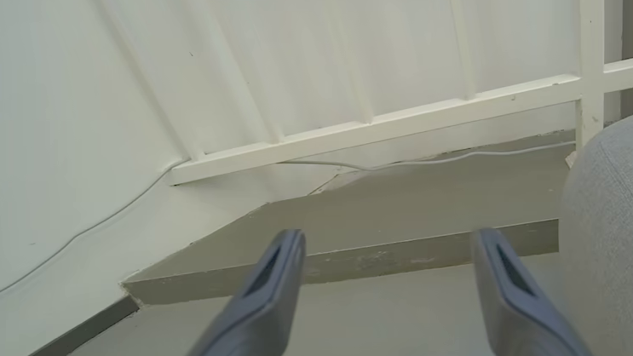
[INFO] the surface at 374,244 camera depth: 29.2 in
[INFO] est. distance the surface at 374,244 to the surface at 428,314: 6.3 in
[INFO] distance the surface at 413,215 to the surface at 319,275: 8.4 in
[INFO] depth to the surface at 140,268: 37.5 in
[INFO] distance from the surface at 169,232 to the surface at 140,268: 3.8 in
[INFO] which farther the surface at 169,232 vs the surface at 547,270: the surface at 169,232
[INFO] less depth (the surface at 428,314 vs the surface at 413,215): the surface at 428,314
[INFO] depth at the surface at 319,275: 31.5 in
